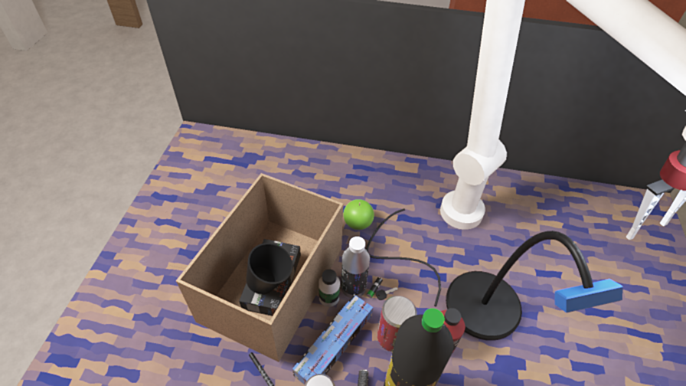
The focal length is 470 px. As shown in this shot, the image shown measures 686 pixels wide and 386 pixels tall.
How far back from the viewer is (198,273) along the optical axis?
916 mm

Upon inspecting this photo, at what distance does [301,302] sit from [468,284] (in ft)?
1.238

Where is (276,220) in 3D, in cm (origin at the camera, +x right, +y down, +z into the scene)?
(-16.1, 6.6, 113.9)

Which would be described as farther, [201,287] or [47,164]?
[47,164]

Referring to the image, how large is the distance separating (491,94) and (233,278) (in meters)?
0.672

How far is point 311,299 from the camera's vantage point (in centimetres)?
101.2

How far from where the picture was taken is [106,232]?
6.790ft

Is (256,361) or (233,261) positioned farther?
(233,261)

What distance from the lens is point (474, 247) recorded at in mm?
1126

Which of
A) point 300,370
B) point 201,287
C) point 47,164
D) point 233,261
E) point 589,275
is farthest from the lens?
point 47,164

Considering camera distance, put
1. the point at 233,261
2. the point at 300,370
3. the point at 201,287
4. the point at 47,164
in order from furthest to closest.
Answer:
the point at 47,164, the point at 233,261, the point at 201,287, the point at 300,370

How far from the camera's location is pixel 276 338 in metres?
0.861

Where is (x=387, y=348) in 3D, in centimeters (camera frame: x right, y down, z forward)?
(8.9, 31.3, 94.3)

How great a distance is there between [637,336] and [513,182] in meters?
0.462

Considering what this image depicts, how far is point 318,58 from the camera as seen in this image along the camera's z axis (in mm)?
1165

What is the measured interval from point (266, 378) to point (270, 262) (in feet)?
0.757

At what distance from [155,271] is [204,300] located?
260mm

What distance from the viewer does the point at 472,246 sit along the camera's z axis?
1.128 m

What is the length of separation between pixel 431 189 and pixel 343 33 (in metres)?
0.458

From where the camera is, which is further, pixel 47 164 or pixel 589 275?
pixel 47 164

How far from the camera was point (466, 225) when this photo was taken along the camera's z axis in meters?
1.145

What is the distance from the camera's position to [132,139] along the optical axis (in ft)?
8.066

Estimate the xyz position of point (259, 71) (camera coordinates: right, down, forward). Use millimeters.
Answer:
(-220, -319, 1229)
